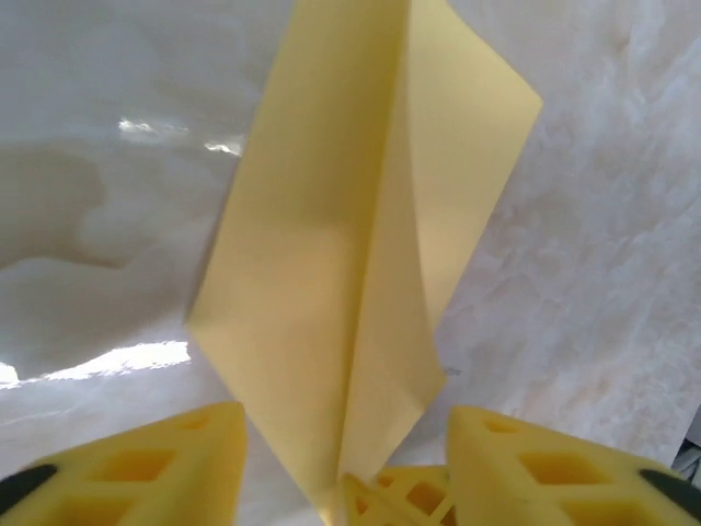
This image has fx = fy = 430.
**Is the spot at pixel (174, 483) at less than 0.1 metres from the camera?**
yep

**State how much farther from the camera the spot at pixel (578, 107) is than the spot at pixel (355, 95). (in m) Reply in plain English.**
0.056 metres, approximately.

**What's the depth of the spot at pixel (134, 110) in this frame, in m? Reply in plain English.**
Depth: 0.092 metres.

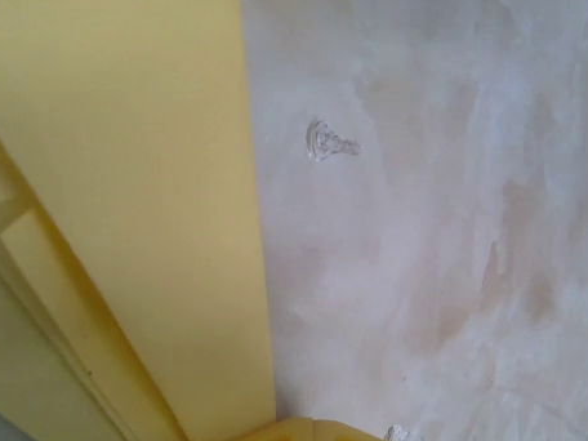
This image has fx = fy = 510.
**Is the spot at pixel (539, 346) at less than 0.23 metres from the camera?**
yep

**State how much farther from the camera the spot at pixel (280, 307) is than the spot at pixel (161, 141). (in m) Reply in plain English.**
0.025 metres, approximately.

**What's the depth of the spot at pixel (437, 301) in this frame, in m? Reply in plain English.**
Depth: 0.124 metres.

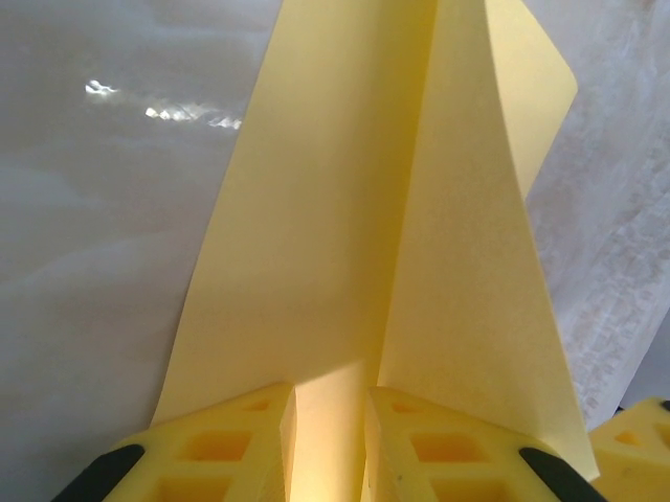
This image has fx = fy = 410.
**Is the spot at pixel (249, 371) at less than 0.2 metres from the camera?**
yep

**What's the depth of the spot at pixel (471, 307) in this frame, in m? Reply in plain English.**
Depth: 0.077 metres.

